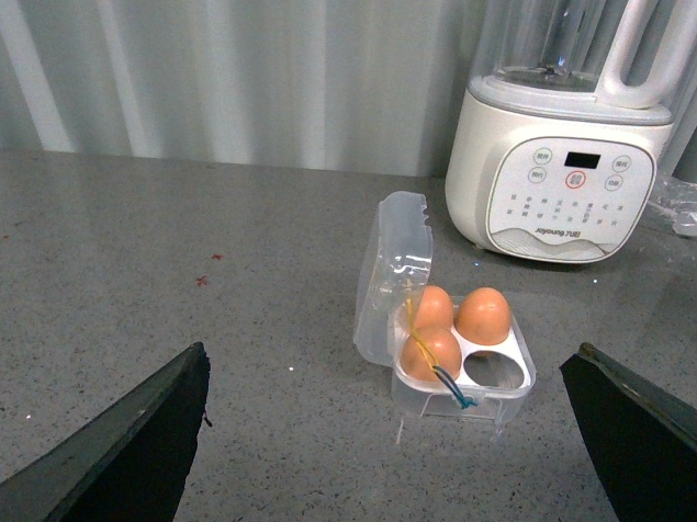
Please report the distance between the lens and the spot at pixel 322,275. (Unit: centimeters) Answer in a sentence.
The range from the camera to the spot at pixel 322,275 is 45.8 cm.
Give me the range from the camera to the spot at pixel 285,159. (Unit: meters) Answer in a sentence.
The distance between the lens and the spot at pixel 285,159 is 0.715 m.
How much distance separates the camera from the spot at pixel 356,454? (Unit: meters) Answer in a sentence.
The z-distance from the camera to the spot at pixel 356,454 is 0.280 m.
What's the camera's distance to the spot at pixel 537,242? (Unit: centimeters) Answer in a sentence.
The distance between the lens and the spot at pixel 537,242 is 45.9 cm.
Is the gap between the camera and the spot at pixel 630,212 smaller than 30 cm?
no
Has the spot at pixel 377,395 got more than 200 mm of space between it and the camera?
yes
